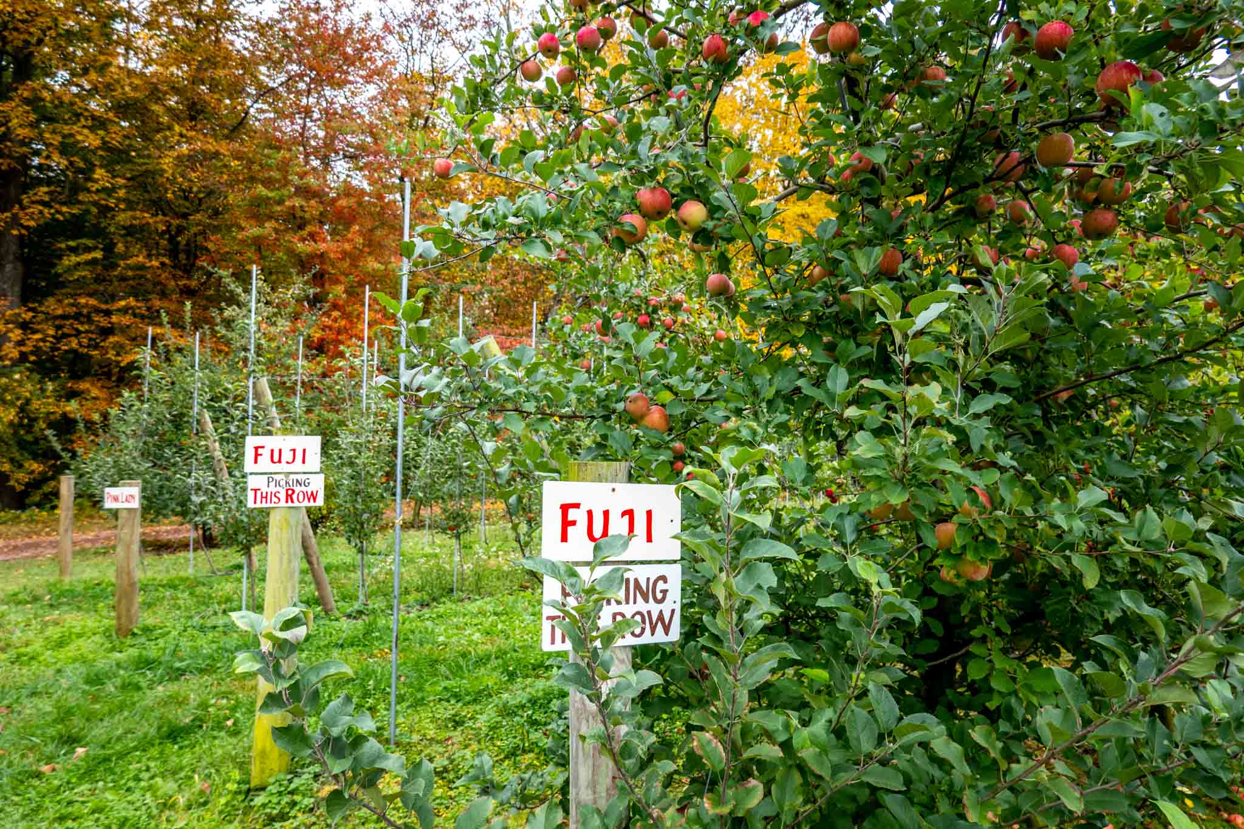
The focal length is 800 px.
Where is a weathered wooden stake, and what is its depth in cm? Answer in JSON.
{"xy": [275, 604], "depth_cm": 325.2}
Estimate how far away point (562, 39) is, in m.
2.189
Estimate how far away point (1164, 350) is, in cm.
171.1
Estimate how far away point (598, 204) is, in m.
1.910
